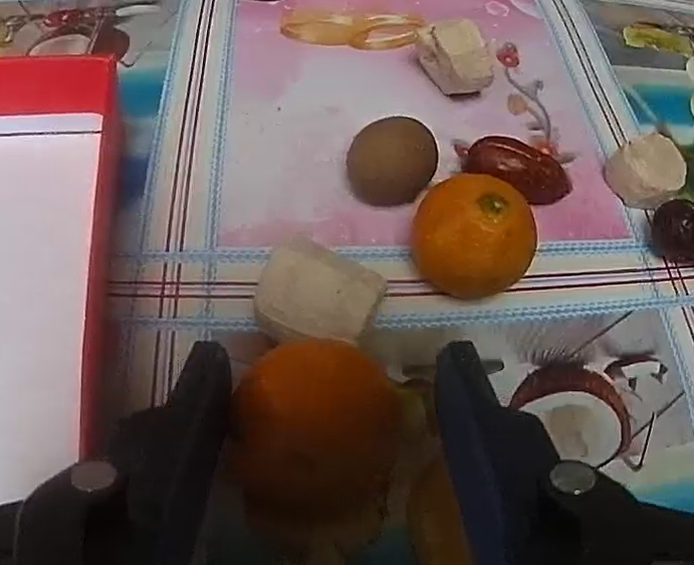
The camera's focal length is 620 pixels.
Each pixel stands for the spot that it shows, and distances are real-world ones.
As the crow flies, the spot at pixel <316, 324> to the spot at pixel <567, 143> is 11.5 cm.
Judging by eye, the spot at pixel <158, 340> is 14.7 cm from the camera.
Of the spot at pixel <567, 143> and the spot at pixel <316, 324>, the lower depth value goes to the spot at pixel <316, 324>.
Out of the spot at pixel <360, 125> and the spot at pixel <501, 345>, closest to the camera is the spot at pixel <501, 345>.
As for the spot at pixel <326, 267> and the spot at pixel <133, 215>, the farther away is the spot at pixel <133, 215>.
The 3D distance between the spot at pixel <501, 345> and the spot at pixel <326, 267> comes to 5.2 cm.
